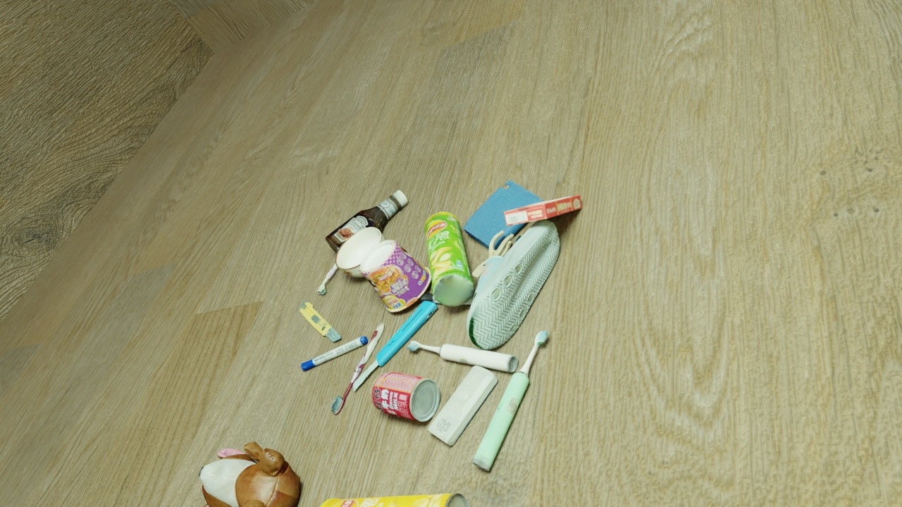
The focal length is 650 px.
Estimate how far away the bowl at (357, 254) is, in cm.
132.9
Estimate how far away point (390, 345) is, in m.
1.130
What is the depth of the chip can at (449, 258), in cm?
115.8
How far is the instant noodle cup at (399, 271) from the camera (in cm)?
119.7
